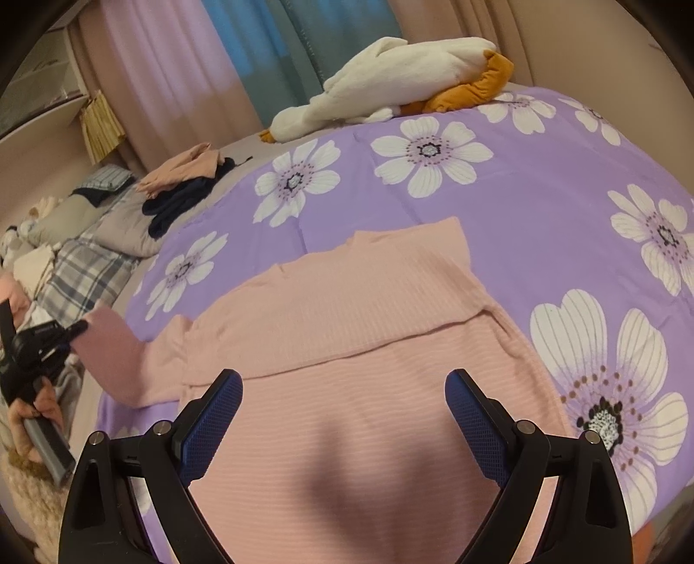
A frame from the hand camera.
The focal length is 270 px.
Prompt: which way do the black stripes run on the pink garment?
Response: The pink garment has no black stripes, just fine ribbing in its own pink.

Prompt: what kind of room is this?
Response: a bedroom

Prompt: How far is the purple flowered cloth at (499, 225) from the grey pillow at (126, 225)? In cm, please. Just the number.
Response: 108.0

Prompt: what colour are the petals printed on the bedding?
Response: The petals are white.

